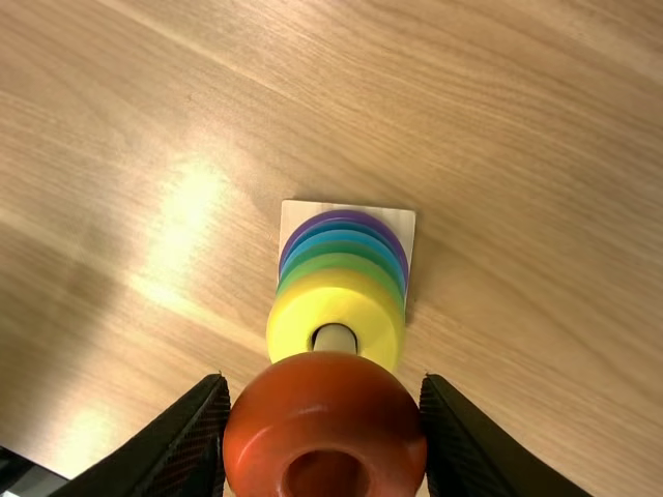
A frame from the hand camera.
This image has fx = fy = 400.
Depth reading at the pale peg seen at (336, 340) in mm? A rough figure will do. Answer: Maybe 138 millimetres.
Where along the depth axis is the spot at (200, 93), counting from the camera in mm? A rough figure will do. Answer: Around 260 millimetres.
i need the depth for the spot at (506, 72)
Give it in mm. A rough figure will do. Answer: Estimated at 246 millimetres.
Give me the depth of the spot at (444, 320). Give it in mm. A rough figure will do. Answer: It's roughly 277 millimetres from the lens.
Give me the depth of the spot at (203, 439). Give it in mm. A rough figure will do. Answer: The depth is 76 millimetres.
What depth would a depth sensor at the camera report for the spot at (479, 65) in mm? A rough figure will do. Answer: Estimated at 246 millimetres.
